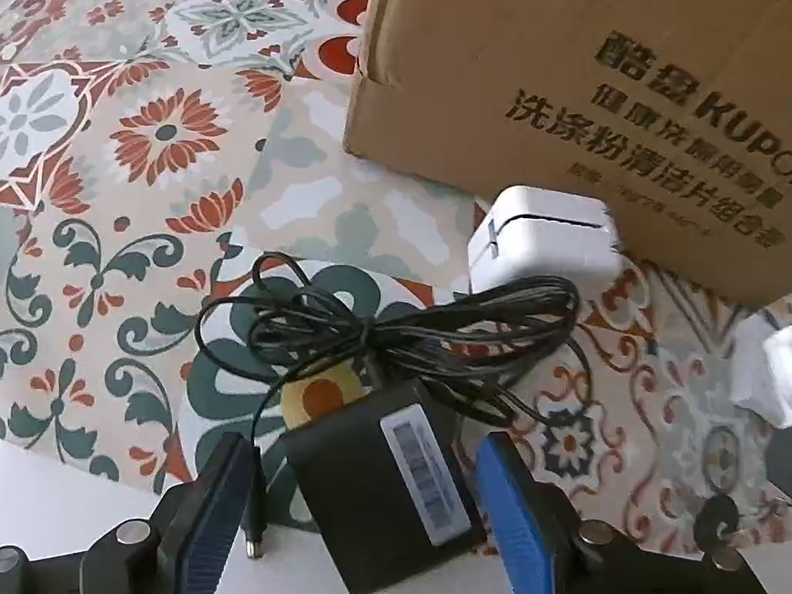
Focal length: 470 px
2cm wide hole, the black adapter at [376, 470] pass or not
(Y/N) N
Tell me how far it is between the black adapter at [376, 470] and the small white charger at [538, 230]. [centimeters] 8.4cm
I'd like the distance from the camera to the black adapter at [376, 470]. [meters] 0.113m
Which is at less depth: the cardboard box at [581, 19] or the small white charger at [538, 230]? the cardboard box
